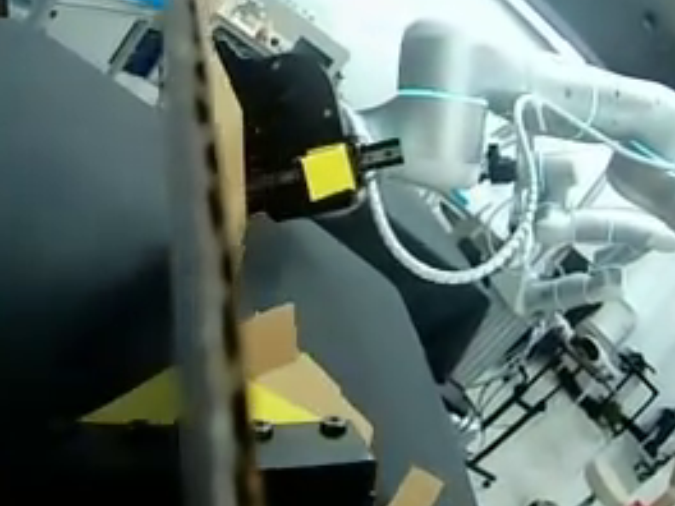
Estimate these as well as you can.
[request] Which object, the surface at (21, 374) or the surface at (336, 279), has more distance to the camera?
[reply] the surface at (336, 279)
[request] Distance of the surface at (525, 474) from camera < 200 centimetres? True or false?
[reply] false
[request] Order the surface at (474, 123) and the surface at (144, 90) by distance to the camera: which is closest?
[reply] the surface at (474, 123)
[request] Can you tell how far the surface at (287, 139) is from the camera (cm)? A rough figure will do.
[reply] about 36 centimetres
